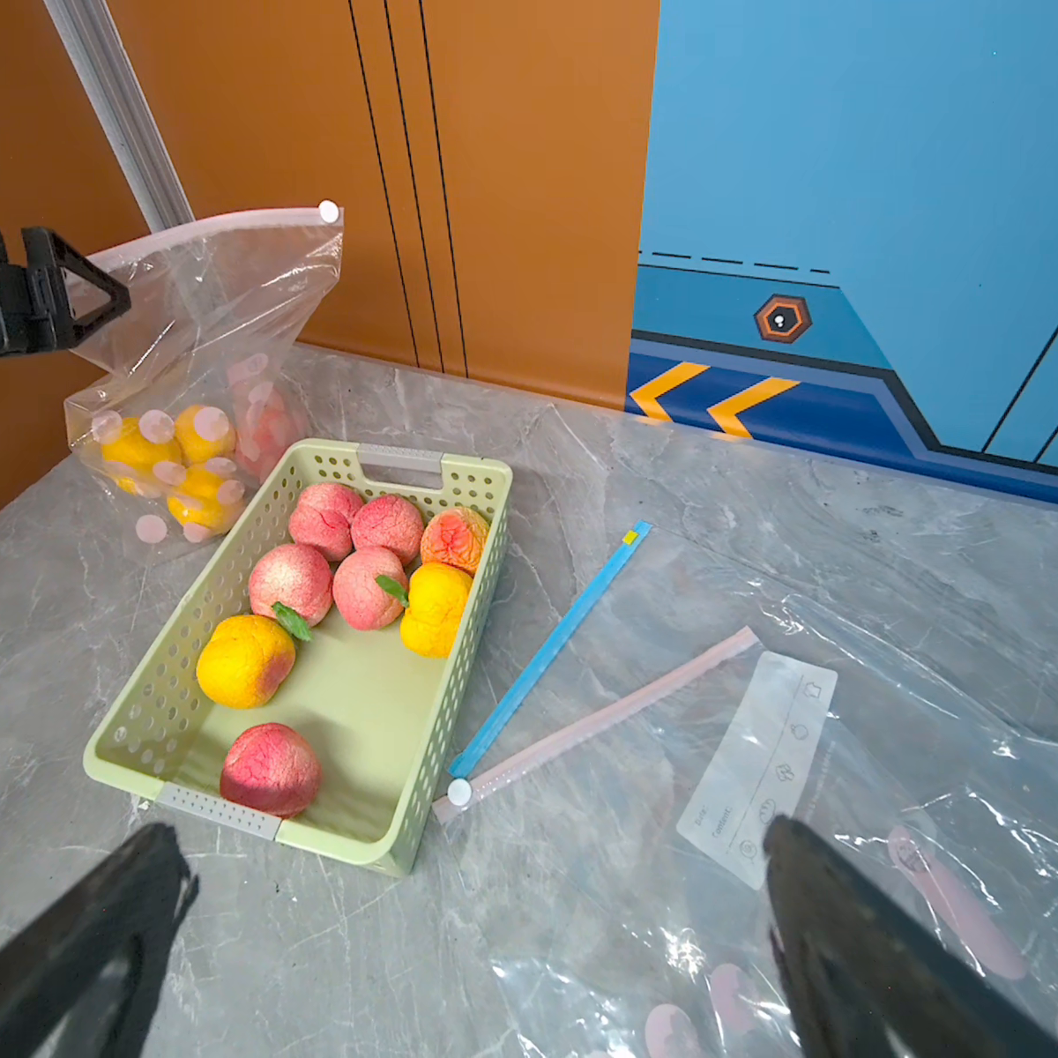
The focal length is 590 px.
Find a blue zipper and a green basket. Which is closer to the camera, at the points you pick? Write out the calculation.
Blue zipper: at (548, 654), depth ~ 46.4 cm
Green basket: at (339, 846), depth ~ 31.1 cm
Comparison: 31.1 < 46.4
Closer to the camera: green basket
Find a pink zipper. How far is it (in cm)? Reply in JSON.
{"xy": [604, 713], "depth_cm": 42.8}
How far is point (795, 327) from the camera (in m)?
0.539
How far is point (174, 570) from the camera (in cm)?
57.1
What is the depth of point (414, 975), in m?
0.344
